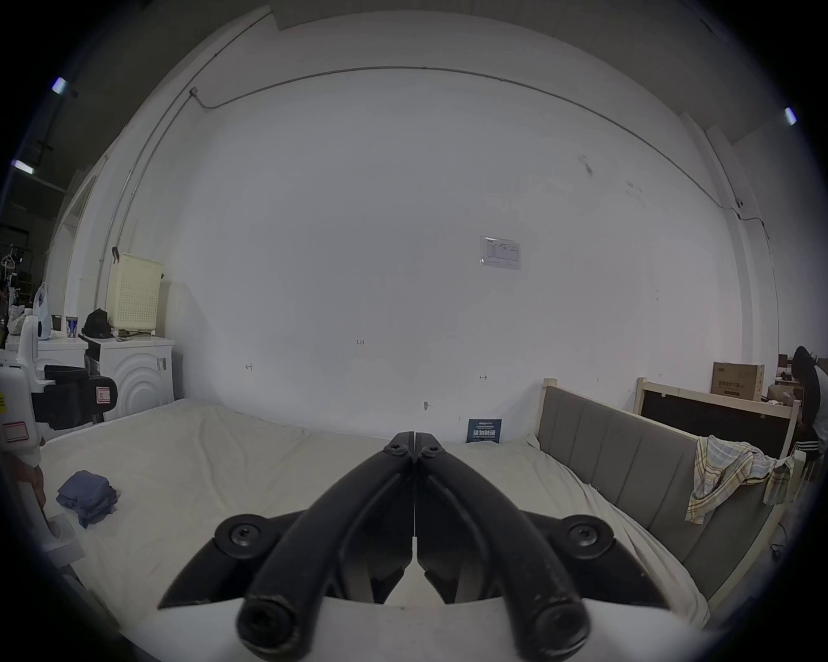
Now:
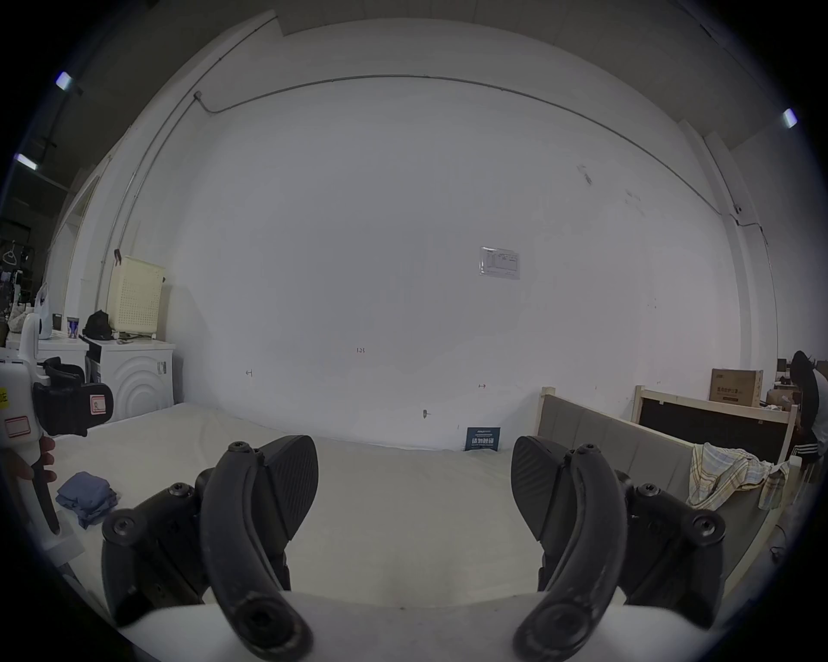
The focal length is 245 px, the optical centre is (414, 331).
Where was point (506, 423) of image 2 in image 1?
[507, 414]
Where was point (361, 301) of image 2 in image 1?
[360, 292]
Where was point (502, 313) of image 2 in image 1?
[503, 304]
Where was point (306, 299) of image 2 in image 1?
[305, 292]
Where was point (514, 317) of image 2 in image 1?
[515, 307]
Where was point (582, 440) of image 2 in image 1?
[584, 431]
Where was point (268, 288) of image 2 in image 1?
[267, 282]
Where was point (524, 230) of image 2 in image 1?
[525, 220]
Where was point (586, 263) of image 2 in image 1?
[587, 254]
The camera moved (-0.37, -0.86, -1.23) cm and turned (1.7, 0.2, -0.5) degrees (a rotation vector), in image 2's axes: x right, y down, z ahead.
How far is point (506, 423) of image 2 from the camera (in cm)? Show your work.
Same point in image 1: (507, 414)
Lens distortion: too large to triangulate
Estimated depth ≈ 115.8 cm
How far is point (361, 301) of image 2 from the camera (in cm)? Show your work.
Same point in image 1: (360, 292)
Lens distortion: small
With the camera's turn undone = (360, 292) rotated by (-1.7, -0.2, 0.5) degrees = (360, 299)
Parallax in y = 299 - 301 = -2 px, too small to triangulate
Estimated depth ≈ 118.6 cm
